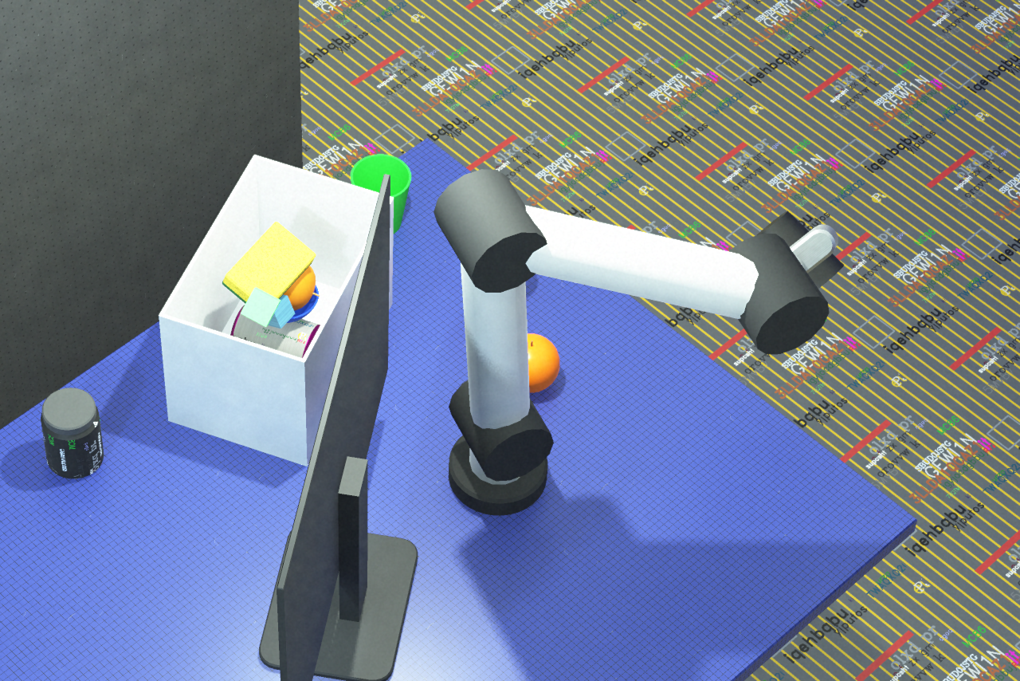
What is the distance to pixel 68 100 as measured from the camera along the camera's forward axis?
148.76 inches

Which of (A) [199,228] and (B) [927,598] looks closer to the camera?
(A) [199,228]

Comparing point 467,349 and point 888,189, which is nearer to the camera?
point 467,349

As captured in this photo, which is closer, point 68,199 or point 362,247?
point 362,247

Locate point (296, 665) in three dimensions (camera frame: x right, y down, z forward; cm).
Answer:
(-24.2, 36.7, 307.8)

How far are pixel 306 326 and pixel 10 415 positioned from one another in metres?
0.714

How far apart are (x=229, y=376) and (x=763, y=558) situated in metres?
0.728

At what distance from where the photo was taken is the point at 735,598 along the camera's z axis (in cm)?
347.8

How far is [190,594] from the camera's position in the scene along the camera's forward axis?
344.7 cm

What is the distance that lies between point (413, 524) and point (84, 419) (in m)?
0.445

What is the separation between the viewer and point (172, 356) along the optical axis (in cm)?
350.3

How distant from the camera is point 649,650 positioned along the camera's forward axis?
342.3cm

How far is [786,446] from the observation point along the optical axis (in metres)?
3.635

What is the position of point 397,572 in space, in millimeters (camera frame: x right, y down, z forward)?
(-144, 296, 3469)

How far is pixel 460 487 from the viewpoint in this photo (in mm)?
3531

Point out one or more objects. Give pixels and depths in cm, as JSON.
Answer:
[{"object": "jar", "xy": [72, 433], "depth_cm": 347.4}, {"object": "sponge", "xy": [269, 265], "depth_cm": 355.5}]

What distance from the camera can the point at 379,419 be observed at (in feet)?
11.925

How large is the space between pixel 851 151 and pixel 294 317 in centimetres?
192.5
